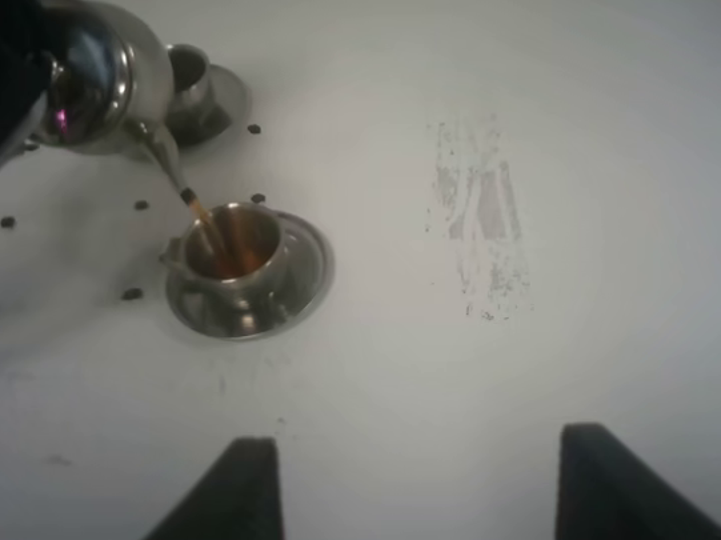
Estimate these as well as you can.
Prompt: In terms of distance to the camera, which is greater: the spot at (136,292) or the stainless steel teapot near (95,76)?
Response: spot at (136,292)

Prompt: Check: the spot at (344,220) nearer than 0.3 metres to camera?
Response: No.

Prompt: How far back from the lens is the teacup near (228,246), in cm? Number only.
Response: 45

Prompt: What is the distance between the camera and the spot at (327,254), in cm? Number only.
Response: 48

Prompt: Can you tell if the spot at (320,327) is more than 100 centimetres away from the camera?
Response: No.

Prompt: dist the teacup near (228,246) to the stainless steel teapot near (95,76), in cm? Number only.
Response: 13

